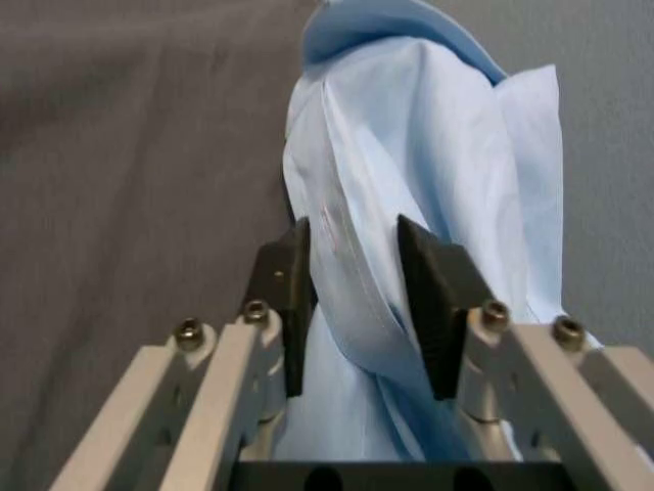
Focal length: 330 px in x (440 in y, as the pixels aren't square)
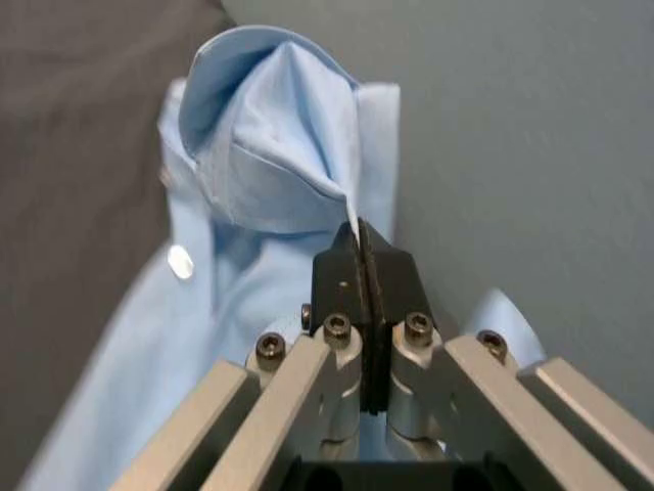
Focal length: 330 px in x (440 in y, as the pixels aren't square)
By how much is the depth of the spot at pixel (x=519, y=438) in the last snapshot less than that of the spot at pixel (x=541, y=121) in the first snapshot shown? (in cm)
11.6
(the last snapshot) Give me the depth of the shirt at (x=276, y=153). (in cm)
16.2
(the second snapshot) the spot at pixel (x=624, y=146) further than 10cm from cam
yep
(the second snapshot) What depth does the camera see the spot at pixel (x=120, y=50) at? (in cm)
31.5
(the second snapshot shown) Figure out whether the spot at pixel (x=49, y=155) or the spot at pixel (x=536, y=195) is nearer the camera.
spot at pixel (x=49, y=155)
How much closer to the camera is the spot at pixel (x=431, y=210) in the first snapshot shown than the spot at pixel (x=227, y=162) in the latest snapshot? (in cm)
2.6
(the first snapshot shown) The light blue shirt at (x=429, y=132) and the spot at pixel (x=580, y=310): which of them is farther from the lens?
spot at pixel (x=580, y=310)
